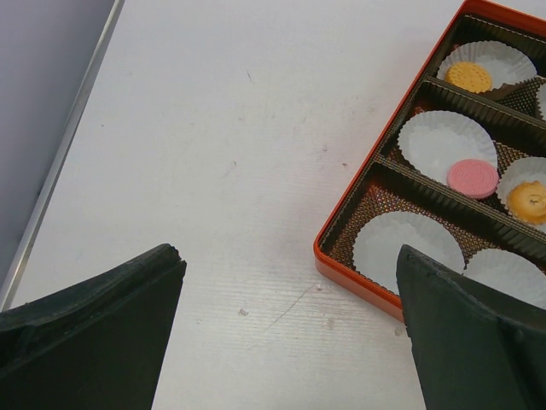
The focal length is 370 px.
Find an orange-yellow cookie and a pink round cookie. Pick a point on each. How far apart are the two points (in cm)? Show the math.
Orange-yellow cookie: pixel (533, 201), depth ≈ 33.9 cm
Pink round cookie: pixel (473, 178), depth ≈ 34.5 cm
Difference across the image ≈ 5.7 cm
Depth difference = 34.5 - 33.9 = 0.6 cm
Distance = √(difference across the image² + depth difference²) = √(5.7² + 0.6²) = 5.7 cm
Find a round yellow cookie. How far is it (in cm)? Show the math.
Pixel: (467, 77)
Opposite edges: (449, 68), (491, 85)
Apparent size = √((491 - 449)² + (85 - 68)²) = 45 px
Real size ≈ 4.7 cm
Distance from the camera = focal length × real size / apparent size = 370 × 4.7 / 45 = 38.6 cm
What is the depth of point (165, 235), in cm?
36.7
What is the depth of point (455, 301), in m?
0.09
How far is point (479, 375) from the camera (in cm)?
7.8
